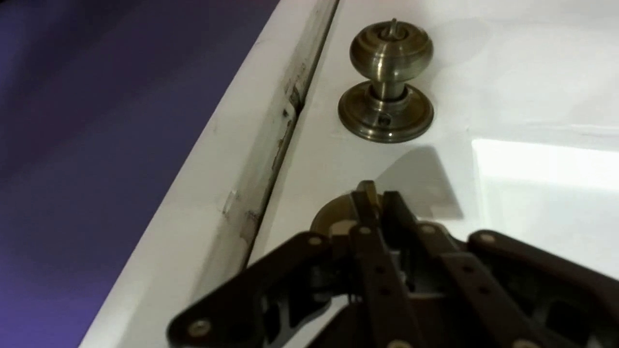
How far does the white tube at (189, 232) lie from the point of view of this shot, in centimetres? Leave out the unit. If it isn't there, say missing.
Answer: missing
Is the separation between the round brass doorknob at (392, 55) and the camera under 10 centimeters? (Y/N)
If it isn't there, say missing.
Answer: N.
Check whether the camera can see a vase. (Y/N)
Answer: N.
